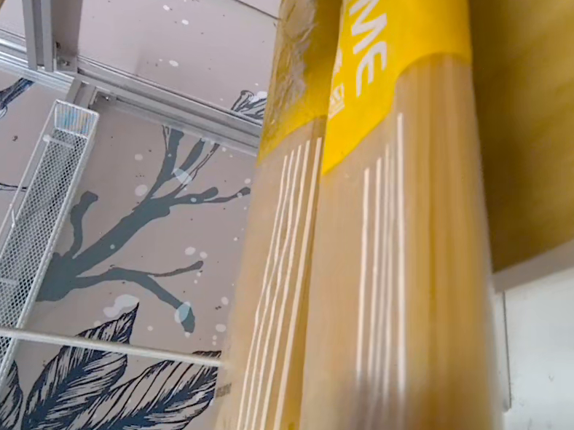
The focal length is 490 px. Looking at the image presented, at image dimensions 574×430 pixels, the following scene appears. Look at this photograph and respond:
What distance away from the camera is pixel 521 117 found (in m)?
0.115

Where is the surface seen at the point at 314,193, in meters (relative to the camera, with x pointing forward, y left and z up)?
(0.192, -0.012, 0.008)

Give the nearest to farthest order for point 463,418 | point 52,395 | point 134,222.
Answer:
1. point 463,418
2. point 52,395
3. point 134,222

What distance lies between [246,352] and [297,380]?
0.101 ft

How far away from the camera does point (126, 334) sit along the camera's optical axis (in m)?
0.726

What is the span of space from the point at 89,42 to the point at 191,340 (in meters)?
0.430

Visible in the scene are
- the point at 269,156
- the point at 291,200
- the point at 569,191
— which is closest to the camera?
the point at 569,191

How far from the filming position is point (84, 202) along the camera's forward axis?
76.2cm

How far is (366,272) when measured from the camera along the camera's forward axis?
9.7cm

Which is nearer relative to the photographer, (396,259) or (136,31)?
(396,259)

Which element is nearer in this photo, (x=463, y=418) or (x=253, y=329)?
(x=463, y=418)

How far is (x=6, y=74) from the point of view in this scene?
780mm

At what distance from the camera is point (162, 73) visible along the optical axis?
0.791m

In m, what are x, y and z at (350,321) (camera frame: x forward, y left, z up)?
(0.097, -0.013, -0.020)

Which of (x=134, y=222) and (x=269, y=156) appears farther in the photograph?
(x=134, y=222)

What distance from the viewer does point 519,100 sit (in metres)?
0.117

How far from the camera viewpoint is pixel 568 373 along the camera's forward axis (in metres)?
0.258

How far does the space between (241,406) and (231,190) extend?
674 millimetres

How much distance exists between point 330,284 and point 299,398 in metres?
0.070

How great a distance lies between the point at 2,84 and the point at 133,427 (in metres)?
0.489

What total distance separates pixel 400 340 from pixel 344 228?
3.2 cm

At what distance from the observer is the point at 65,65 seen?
77.5 cm

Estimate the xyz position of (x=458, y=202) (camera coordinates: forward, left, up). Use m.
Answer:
(0.089, -0.033, 0.002)
